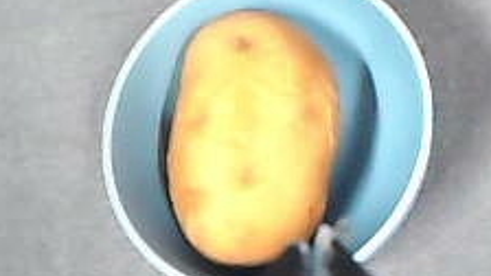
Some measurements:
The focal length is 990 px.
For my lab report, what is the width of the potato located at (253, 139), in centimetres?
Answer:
Roughly 5.7 centimetres.
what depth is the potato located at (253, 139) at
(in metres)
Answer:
Roughly 0.331 metres from the viewpoint.
